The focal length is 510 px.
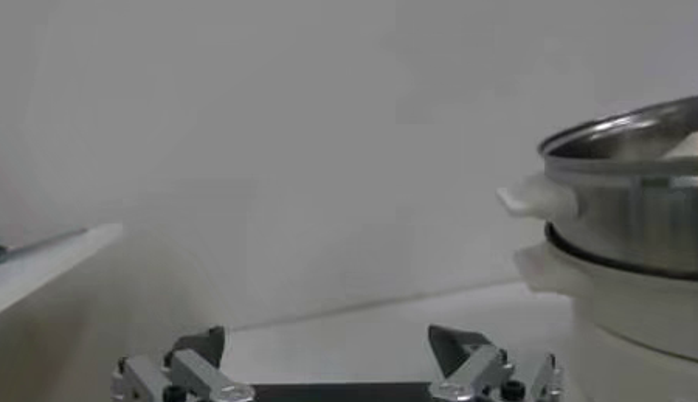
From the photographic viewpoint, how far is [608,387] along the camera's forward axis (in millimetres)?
385

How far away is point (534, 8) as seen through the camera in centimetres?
67.8

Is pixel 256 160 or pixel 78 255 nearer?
pixel 78 255

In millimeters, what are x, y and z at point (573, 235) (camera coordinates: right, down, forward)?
(160, 25, 385)

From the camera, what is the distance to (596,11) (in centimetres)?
67.5

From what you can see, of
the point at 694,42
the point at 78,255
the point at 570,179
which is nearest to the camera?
the point at 570,179

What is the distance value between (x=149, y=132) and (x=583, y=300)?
1.953ft

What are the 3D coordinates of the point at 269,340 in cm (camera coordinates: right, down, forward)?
(-11.2, 19.4, 70.0)

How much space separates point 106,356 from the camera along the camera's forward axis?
2.557 ft

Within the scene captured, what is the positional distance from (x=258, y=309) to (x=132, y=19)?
0.455 metres

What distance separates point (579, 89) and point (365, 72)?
0.899ft

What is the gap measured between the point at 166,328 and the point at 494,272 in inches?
19.51

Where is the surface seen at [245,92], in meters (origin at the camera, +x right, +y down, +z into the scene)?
(-0.145, -0.151, 0.708)

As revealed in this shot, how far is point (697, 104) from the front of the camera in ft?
1.652

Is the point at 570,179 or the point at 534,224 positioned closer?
the point at 570,179

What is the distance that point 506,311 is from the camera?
2.091ft

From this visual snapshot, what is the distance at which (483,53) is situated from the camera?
2.258ft

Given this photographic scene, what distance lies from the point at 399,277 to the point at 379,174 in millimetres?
149

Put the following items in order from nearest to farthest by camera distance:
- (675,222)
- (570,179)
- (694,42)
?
(675,222)
(570,179)
(694,42)

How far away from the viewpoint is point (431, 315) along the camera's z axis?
672mm

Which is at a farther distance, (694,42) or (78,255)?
(694,42)

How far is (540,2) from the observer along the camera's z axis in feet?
2.220

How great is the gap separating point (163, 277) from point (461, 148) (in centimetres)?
47.3
